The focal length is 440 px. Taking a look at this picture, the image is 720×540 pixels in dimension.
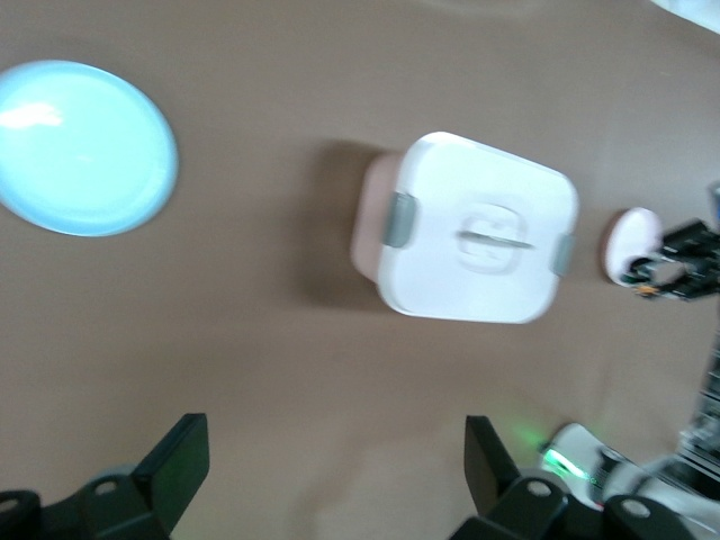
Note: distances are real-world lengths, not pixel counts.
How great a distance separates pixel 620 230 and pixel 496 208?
1.778 feet

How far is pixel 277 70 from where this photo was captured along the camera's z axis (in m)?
0.573

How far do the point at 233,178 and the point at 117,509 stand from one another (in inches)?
20.80

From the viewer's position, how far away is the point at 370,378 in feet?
2.511

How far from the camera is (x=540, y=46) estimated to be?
0.767 meters

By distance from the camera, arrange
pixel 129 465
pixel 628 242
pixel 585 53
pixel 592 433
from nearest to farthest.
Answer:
pixel 129 465
pixel 585 53
pixel 628 242
pixel 592 433

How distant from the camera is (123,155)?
1.675 ft

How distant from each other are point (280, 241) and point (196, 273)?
124 mm

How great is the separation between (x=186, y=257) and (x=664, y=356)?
131.7 centimetres

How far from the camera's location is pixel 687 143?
1046 millimetres

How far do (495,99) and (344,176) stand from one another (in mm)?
315

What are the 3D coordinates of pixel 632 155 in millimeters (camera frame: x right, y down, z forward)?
(597, -264, 959)

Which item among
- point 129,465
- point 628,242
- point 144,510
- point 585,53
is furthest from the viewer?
point 628,242

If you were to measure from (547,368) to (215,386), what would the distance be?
0.737m

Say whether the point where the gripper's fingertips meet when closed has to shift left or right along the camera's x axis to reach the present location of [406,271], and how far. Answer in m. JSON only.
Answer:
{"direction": "right", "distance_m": 0.065}

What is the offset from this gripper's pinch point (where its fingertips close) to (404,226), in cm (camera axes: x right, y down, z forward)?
(6.0, -12.1, 37.1)

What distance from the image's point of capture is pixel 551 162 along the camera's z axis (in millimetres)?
847

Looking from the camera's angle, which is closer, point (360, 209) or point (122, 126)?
point (122, 126)

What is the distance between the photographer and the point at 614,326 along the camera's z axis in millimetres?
1090

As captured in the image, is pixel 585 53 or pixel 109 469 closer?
pixel 109 469

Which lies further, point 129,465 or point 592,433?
point 592,433

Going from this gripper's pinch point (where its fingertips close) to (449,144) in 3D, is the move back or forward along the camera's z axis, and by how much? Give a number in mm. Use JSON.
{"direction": "forward", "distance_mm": 375}

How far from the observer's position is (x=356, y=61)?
61.9 cm

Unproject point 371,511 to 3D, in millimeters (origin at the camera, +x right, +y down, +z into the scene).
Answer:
(16, 460, 843)

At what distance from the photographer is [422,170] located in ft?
1.741

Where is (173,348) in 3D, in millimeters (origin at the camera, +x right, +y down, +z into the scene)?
(-260, 101, 596)

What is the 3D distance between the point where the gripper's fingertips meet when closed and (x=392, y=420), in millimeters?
683
